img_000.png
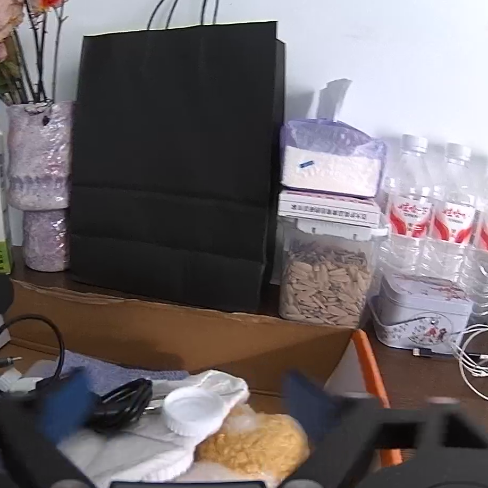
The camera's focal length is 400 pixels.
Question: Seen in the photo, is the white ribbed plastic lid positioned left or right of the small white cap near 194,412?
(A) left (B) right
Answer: (B)

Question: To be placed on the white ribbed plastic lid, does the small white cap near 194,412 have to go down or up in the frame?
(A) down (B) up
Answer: (B)

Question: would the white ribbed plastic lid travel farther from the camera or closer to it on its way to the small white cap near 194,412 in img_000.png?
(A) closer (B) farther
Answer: (A)

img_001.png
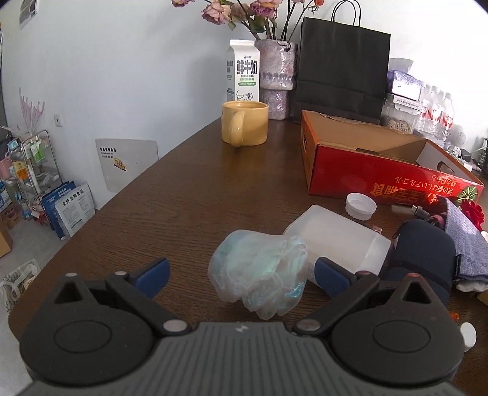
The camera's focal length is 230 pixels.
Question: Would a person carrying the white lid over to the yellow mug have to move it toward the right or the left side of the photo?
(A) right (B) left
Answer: (B)

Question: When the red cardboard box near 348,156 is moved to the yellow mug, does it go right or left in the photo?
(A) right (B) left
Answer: (B)

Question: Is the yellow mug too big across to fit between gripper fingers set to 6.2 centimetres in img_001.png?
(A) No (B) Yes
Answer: (B)

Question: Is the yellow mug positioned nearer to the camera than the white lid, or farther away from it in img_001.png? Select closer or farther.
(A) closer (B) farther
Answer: (B)

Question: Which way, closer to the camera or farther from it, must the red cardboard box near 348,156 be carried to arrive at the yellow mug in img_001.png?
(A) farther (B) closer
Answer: (A)

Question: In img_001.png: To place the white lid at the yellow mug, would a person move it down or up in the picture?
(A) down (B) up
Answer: (B)

